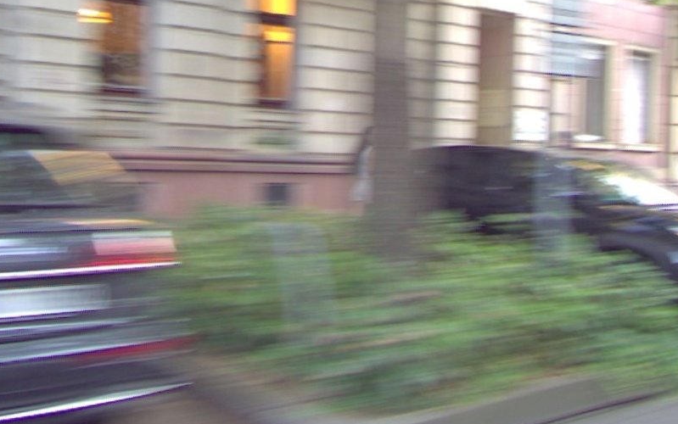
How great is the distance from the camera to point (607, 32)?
1814 centimetres

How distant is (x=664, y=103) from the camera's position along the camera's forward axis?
775 inches

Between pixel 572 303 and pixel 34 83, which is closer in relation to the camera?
pixel 572 303

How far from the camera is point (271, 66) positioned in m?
13.3

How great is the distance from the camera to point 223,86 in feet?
37.4

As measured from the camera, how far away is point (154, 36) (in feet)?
34.7

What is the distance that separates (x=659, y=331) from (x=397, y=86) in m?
2.62

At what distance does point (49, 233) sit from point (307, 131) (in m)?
9.48

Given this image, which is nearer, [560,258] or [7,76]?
[560,258]

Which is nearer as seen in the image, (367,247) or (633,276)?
(367,247)

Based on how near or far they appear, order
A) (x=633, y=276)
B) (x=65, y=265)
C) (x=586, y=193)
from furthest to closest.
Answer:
(x=586, y=193) > (x=633, y=276) > (x=65, y=265)

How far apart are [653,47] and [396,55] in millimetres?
15523

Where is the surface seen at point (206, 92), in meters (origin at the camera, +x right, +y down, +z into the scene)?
(-1.78, -1.53, 11.06)

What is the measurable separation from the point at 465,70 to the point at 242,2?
15.8 feet

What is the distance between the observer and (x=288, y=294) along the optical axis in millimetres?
5783

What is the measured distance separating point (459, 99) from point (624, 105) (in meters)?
5.85

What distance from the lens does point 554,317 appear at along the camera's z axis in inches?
217

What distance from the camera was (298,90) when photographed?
12479mm

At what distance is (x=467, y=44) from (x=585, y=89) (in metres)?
3.46

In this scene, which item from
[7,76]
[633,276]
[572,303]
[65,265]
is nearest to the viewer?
[65,265]

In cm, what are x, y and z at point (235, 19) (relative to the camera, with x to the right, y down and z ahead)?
(-144, -258, 1144)

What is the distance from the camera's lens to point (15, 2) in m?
9.20

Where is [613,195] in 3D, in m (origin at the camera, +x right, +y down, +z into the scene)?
(2.42, -0.17, 8.13)
